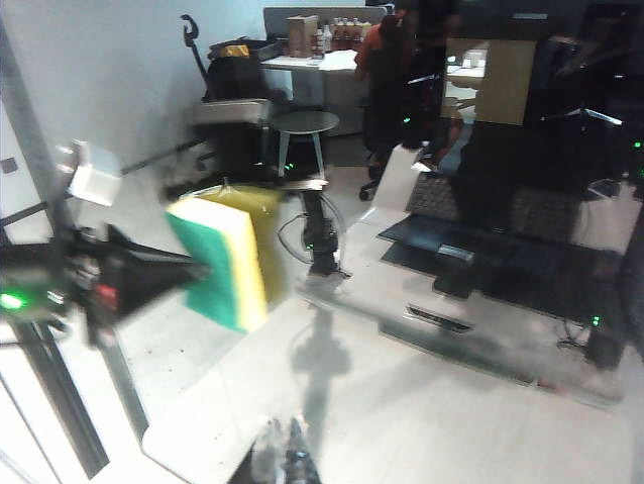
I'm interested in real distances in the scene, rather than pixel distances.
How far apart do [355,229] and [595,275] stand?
1.955ft

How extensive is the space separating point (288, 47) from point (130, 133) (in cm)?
155.1

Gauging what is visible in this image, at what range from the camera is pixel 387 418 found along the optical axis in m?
0.802

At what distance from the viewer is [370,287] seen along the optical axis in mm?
1083

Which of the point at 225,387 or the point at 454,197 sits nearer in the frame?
the point at 225,387

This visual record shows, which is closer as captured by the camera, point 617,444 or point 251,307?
point 251,307

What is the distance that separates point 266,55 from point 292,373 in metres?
3.547

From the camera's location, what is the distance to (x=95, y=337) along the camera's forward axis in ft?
0.961

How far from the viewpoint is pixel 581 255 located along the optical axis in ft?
3.566

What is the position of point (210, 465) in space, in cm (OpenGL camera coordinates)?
(-17.9, -35.7, -74.2)

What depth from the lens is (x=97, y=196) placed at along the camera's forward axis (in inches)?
12.12

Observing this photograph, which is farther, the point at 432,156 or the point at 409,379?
the point at 432,156

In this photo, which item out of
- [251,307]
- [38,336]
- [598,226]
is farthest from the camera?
[598,226]

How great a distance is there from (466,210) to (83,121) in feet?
8.986

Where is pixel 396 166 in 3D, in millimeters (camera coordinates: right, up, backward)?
(232, 237, -1432)

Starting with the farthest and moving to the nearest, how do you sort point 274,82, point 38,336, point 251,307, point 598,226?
point 274,82, point 598,226, point 38,336, point 251,307

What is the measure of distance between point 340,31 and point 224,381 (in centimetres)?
357.2

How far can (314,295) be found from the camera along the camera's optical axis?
3.591 ft

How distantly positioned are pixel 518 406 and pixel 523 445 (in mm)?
79

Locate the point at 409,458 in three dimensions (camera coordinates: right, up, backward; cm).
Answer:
(14.0, -34.6, -73.7)

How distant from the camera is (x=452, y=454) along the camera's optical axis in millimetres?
739

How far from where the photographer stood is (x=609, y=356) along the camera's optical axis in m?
0.842

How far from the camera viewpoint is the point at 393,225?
1.272m
